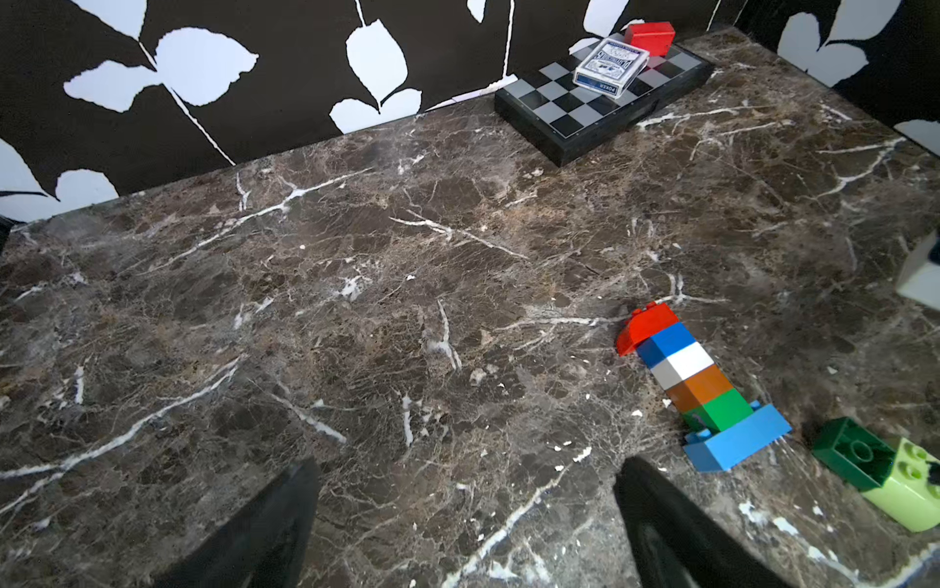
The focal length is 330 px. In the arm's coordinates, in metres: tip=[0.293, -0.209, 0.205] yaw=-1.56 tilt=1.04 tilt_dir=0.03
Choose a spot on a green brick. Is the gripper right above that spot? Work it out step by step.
Green brick: pixel (726, 409)
Where the gripper would land: (470, 496)
Gap right in the picture ~ 0.193 m
Gap up in the picture ~ 0.050 m
Picture right, in the arm's axes = (cos(yaw), sin(yaw)) = (cos(-1.56), sin(-1.56)) = (0.011, -1.000)
Picture up, in the arm's axes = (-sin(yaw), cos(yaw)) = (1.000, 0.011)
Move = gap right * picture right + gap up * picture up = 0.193 * (0.011, -1.000) + 0.050 * (1.000, 0.011) = (0.052, -0.192) m
Goal = tip + move = (0.293, -0.209) + (0.052, -0.192) = (0.345, -0.401) m
Distance to move = sqrt(0.052**2 + (-0.192)**2) = 0.199 m
Lined up (within 0.02 m)? 0.199 >= 0.02, so no
